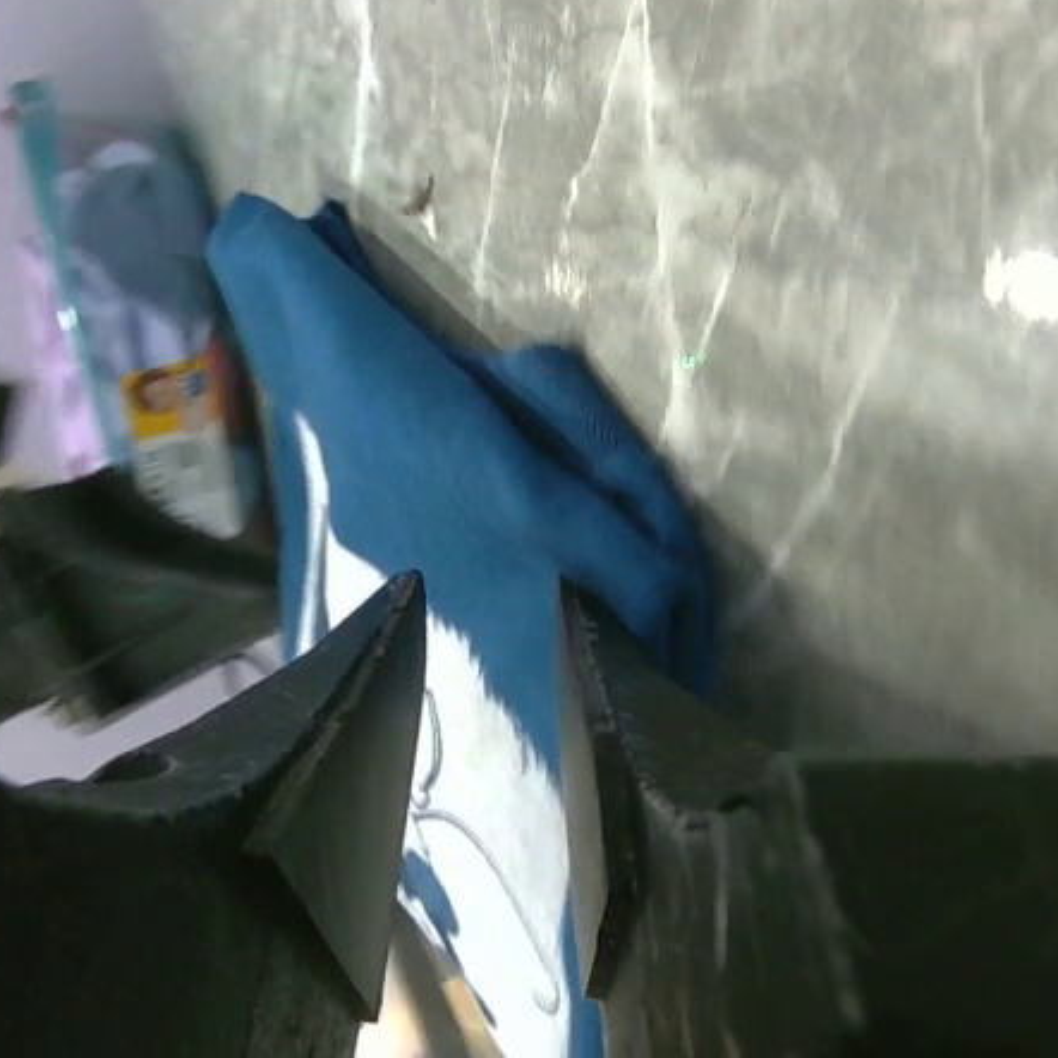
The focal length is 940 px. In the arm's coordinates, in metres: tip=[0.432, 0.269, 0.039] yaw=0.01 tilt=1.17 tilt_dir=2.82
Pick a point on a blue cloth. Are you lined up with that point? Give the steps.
Blue cloth: pixel (489, 472)
Spot straight below the gripper: (526, 585)
Error right in the image ≈ -0.011 m
Error up in the image ≈ 0.015 m
Image right, in the arm's axes = (cos(yaw), sin(yaw)) = (cos(0.01), sin(0.01)) = (1.000, 0.010)
Image up, in the arm's axes = (-sin(yaw), cos(yaw)) = (-0.010, 1.000)
Move = error right × image right + error up × image up = -0.011 × (1.000, 0.010) + 0.015 × (-0.010, 1.000) = (-0.011, 0.015) m
Goal = tip + move = (0.432, 0.269) + (-0.011, 0.015) = (0.421, 0.284) m
Length of the move = √((-0.011)² + 0.015²) = 0.019 m
Lined up (within 0.02 m)? 0.019 < 0.02, so yes
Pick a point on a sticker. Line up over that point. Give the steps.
Sticker: pixel (180, 453)
Spot straight below the gripper: (526, 585)
Error right in the image ≈ -0.389 m
Error up in the image ≈ -0.180 m, after correcting for the viewing angle (in raw pixels, the point is above the landing spot)
Image right, in the arm's axes = (cos(yaw), sin(yaw)) = (cos(0.01), sin(0.01)) = (1.000, 0.010)
Image up, in the arm's axes = (-sin(yaw), cos(yaw)) = (-0.010, 1.000)
Move = error right × image right + error up × image up = -0.389 × (1.000, 0.010) + (-0.180) × (-0.010, 1.000) = (-0.387, -0.184) m
Goal = tip + move = (0.432, 0.269) + (-0.387, -0.184) = (0.045, 0.085) m
Length of the move = √((-0.387)² + (-0.184)²) = 0.429 m
Already lined up (within 0.02 m)? 0.429 ≥ 0.02, so no
